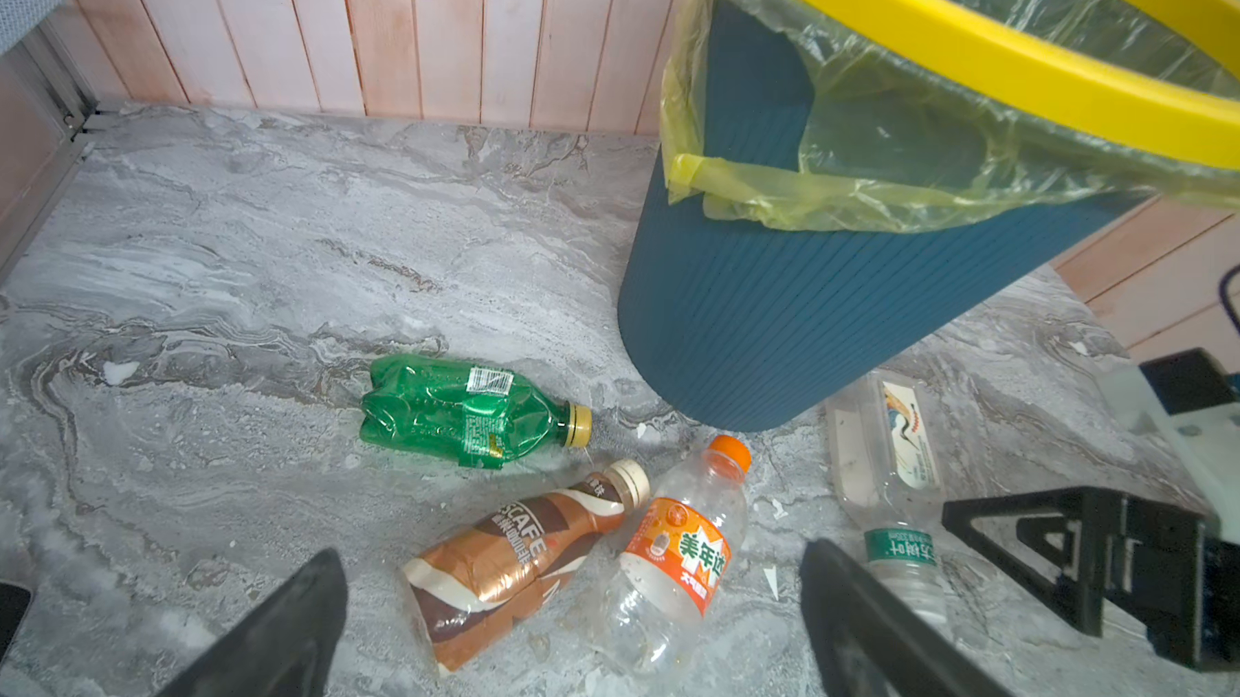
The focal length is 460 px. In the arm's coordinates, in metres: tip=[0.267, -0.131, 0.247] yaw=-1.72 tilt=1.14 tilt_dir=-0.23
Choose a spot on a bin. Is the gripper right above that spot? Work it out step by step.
Bin: pixel (767, 303)
Going straight down, the gripper lands at: (504, 658)
Gap right in the image ≈ 0.129 m
Gap up in the image ≈ 0.146 m
Image right, in the arm's axes = (cos(yaw), sin(yaw)) = (cos(-1.72), sin(-1.72)) = (-0.149, -0.989)
Image up, in the arm's axes = (-sin(yaw), cos(yaw)) = (0.989, -0.149)
Move = gap right × image right + gap up × image up = 0.129 × (-0.149, -0.989) + 0.146 × (0.989, -0.149) = (0.125, -0.149) m
Target = tip + move = (0.267, -0.131) + (0.125, -0.149) = (0.392, -0.280) m
Length of the move = √(0.125² + (-0.149)²) = 0.194 m
Lined up (within 0.02 m)? 0.194 ≥ 0.02, so no
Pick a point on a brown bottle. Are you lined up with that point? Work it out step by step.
Brown bottle: pixel (483, 581)
Going straight down, the gripper lands at: (504, 658)
Gap right in the image ≈ -0.016 m
Gap up in the image ≈ 0.029 m
Image right, in the arm's axes = (cos(yaw), sin(yaw)) = (cos(-1.72), sin(-1.72)) = (-0.149, -0.989)
Image up, in the arm's axes = (-sin(yaw), cos(yaw)) = (0.989, -0.149)
Move = gap right × image right + gap up × image up = -0.016 × (-0.149, -0.989) + 0.029 × (0.989, -0.149) = (0.031, 0.012) m
Target = tip + move = (0.267, -0.131) + (0.031, 0.012) = (0.298, -0.119) m
Length of the move = √(0.031² + 0.012²) = 0.033 m
Lined up (within 0.02 m)? 0.033 ≥ 0.02, so no
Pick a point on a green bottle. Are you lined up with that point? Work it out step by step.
Green bottle: pixel (465, 412)
Going straight down, the gripper lands at: (504, 658)
Gap right in the image ≈ -0.040 m
Gap up in the image ≈ 0.129 m
Image right, in the arm's axes = (cos(yaw), sin(yaw)) = (cos(-1.72), sin(-1.72)) = (-0.149, -0.989)
Image up, in the arm's axes = (-sin(yaw), cos(yaw)) = (0.989, -0.149)
Move = gap right × image right + gap up × image up = -0.040 × (-0.149, -0.989) + 0.129 × (0.989, -0.149) = (0.134, 0.020) m
Target = tip + move = (0.267, -0.131) + (0.134, 0.020) = (0.401, -0.111) m
Length of the move = √(0.134² + 0.020²) = 0.135 m
Lined up (within 0.02 m)? 0.135 ≥ 0.02, so no
